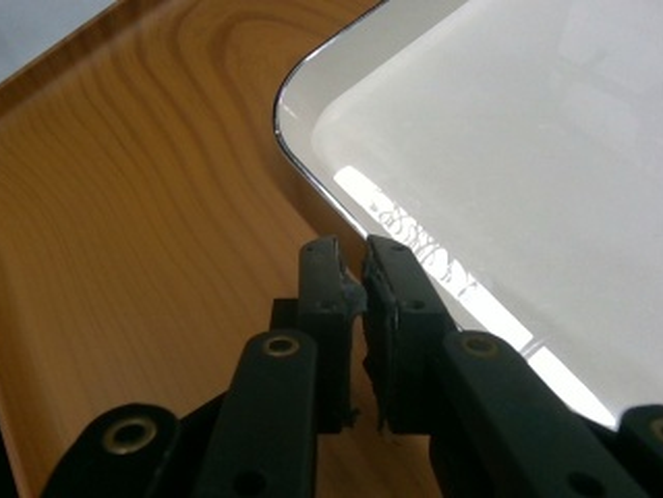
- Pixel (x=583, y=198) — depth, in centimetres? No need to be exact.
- 13 centimetres
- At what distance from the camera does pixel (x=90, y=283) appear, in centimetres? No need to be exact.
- 16 centimetres
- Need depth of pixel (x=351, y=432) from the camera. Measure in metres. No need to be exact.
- 0.12 metres
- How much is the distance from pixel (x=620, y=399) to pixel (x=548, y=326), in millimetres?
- 22 millimetres
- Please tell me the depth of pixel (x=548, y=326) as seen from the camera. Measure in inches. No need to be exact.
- 5 inches
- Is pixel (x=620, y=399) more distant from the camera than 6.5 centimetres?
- Yes
